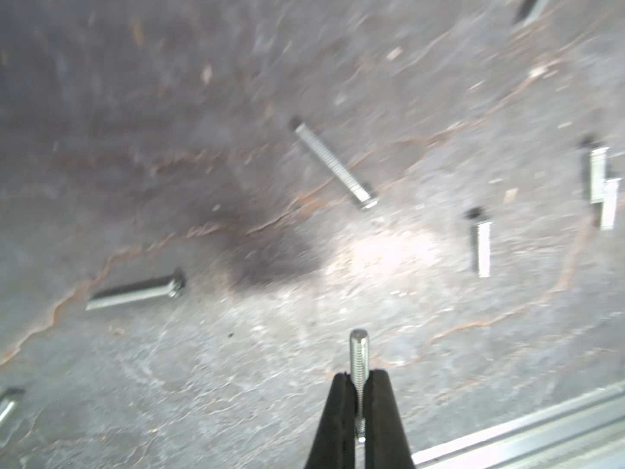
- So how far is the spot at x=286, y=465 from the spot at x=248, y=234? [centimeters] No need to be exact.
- approx 13 centimeters
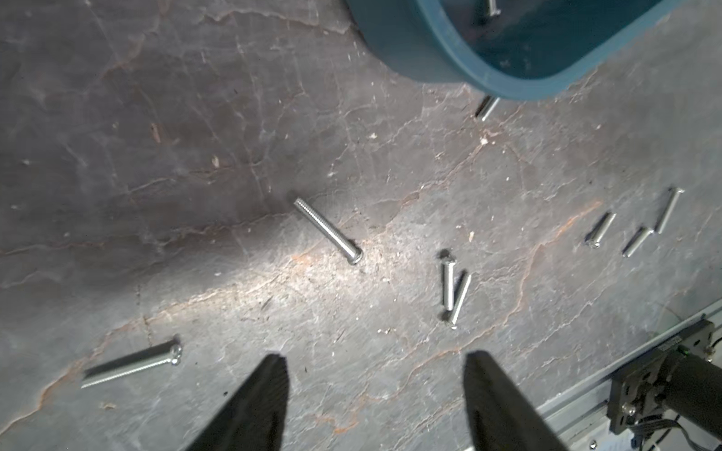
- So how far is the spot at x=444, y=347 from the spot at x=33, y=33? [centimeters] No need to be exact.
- approx 23 centimeters
